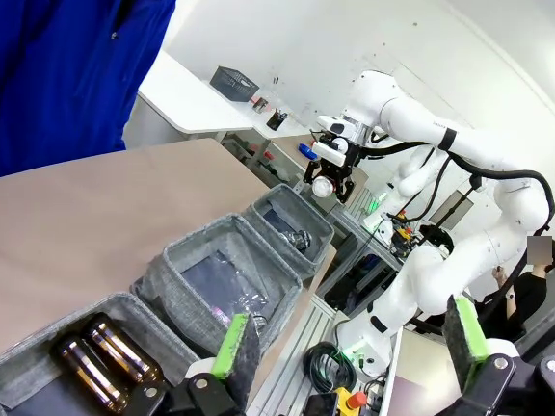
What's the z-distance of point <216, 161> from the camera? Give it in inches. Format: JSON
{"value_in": 43.4}

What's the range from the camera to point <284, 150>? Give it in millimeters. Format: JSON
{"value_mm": 2177}

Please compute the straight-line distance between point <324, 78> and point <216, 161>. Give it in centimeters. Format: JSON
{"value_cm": 229.1}

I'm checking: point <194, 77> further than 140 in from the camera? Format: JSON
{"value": false}

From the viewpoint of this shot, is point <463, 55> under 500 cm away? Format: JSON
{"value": true}

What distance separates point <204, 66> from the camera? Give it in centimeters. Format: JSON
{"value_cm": 231.1}

